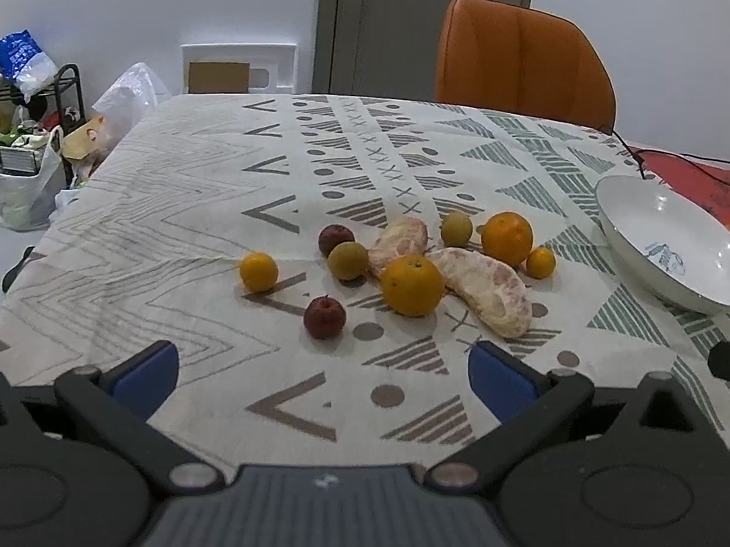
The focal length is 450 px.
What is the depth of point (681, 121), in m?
0.889
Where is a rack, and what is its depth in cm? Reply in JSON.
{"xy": [74, 91], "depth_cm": 159.8}
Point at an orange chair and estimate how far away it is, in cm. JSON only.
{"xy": [522, 63], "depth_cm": 85.0}
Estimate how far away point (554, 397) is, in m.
0.080
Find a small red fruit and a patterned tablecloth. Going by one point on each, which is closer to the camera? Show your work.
Small red fruit: at (325, 317), depth: about 25.1 cm
Patterned tablecloth: at (210, 210), depth: about 34.5 cm
Depths: 25.1 < 34.5
Closer: small red fruit
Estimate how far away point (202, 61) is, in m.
1.607
